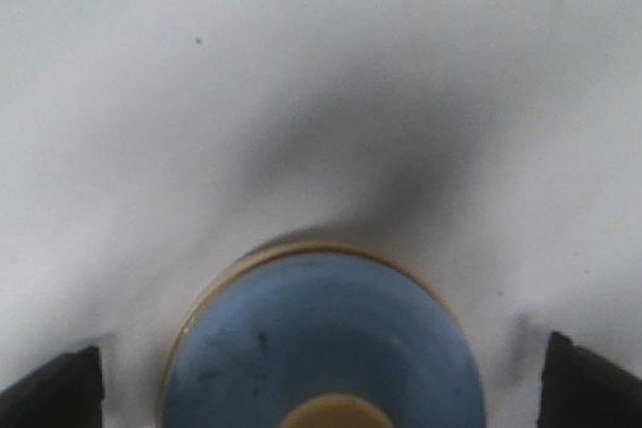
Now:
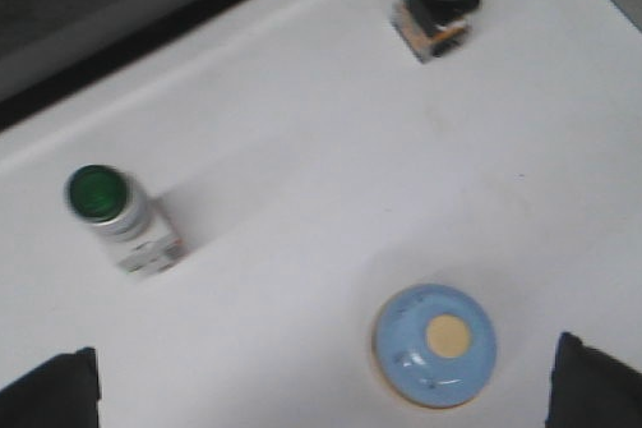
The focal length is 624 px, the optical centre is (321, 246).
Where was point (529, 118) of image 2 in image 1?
out of view
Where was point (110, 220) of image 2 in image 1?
out of view
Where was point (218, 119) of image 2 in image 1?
out of view
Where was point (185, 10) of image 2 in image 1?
out of view
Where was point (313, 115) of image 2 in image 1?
out of view
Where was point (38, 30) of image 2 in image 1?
out of view
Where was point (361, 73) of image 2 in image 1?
out of view
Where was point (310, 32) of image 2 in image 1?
out of view
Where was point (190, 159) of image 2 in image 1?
out of view
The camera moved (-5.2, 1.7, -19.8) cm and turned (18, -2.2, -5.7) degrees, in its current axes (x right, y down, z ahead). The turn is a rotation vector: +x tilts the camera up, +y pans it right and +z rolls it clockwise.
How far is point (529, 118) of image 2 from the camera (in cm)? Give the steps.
Match in image 1: out of view, so can't triangulate
Depth: about 35.7 cm
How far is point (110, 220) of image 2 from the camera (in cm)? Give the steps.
Match in image 1: out of view, so can't triangulate
Depth: about 24.9 cm
